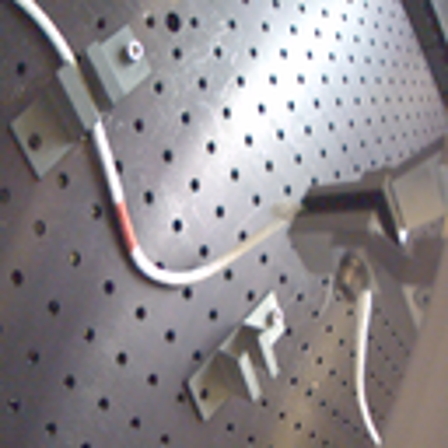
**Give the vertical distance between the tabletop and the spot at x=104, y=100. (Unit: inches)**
It's 0.7 inches up.

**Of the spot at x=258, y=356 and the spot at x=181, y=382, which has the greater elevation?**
The spot at x=258, y=356 is higher.

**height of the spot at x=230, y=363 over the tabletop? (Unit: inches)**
Its height is 0.7 inches.

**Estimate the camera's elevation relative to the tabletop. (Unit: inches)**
The camera is at 8.4 inches.

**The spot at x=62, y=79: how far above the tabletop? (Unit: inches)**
It's 0.9 inches up.

